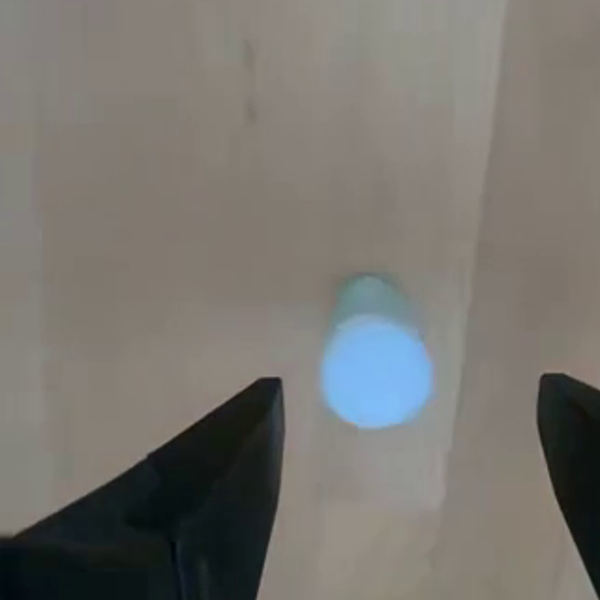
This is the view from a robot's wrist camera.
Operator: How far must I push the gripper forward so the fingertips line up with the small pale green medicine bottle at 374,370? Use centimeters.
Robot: 3.1
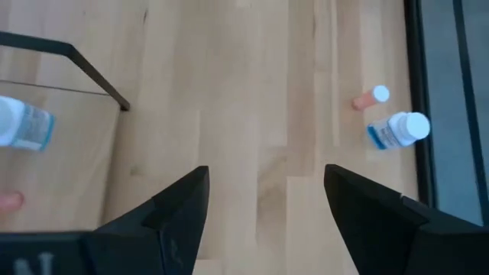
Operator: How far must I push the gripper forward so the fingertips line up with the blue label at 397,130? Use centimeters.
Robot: 25.2
